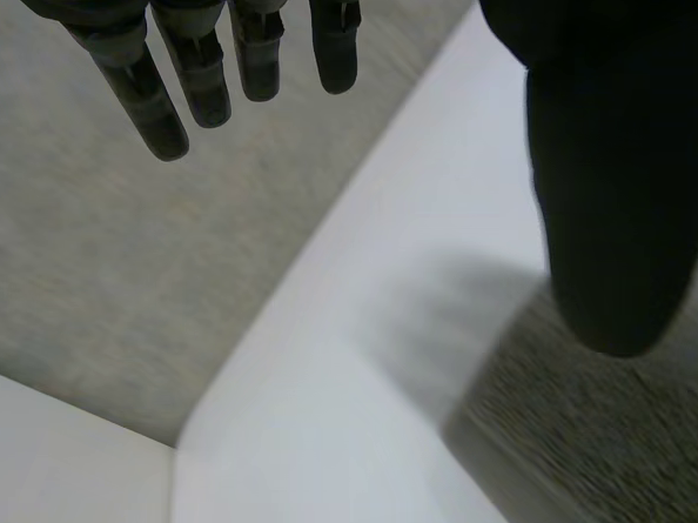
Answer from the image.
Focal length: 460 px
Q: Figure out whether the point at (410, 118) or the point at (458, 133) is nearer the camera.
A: The point at (458, 133).
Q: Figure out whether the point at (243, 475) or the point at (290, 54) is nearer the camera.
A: The point at (243, 475).
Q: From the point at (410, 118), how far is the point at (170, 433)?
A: Roughly 49.2cm.
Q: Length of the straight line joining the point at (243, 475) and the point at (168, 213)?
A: Roughly 29.9cm.
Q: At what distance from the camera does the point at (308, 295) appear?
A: Roughly 51.4cm.
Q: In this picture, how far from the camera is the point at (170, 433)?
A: Roughly 58.2cm.
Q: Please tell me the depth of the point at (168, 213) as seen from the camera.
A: Roughly 53.4cm.
